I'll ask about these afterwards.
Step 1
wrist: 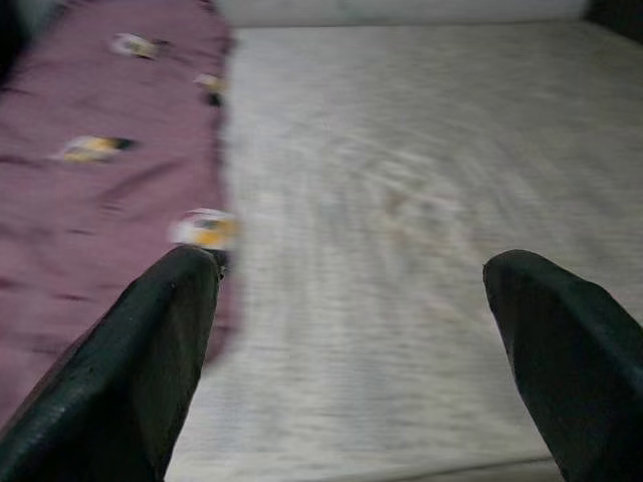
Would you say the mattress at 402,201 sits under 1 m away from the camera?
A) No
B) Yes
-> B)
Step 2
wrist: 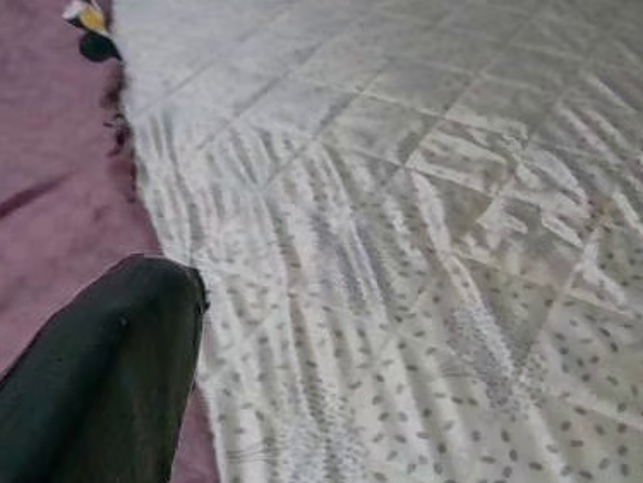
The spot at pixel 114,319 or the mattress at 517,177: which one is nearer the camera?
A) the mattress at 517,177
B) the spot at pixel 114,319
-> B)
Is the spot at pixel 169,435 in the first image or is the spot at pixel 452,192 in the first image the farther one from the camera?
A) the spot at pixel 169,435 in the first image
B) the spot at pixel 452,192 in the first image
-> B)
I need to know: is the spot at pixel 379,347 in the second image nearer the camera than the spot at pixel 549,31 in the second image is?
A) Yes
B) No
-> A)
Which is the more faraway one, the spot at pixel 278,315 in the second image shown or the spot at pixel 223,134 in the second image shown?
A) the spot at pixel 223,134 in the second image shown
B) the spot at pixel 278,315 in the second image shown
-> A)
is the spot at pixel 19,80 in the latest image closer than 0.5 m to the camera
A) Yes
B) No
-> B)
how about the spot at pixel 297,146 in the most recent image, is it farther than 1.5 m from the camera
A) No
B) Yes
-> A)
